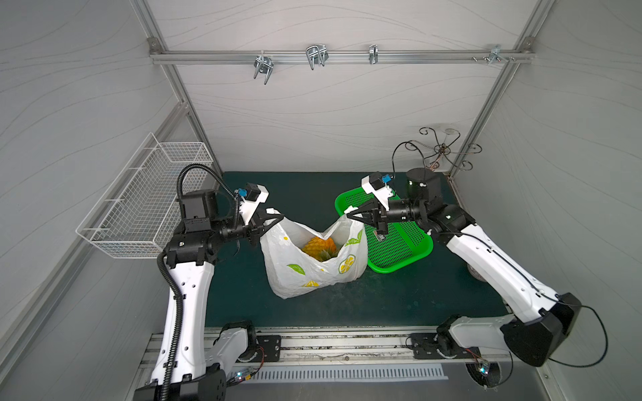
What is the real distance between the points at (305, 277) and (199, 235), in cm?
34.2
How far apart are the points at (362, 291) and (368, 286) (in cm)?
3.1
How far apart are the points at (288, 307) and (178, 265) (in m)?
0.49
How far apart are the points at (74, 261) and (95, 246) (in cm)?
5.1
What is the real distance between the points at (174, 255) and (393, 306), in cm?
68.9
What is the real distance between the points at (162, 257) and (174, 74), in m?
0.73
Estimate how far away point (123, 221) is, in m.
0.64
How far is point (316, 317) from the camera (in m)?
0.81
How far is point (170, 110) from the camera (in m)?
0.89
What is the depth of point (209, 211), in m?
0.52
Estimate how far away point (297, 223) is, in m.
0.72
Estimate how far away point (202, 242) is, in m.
0.45
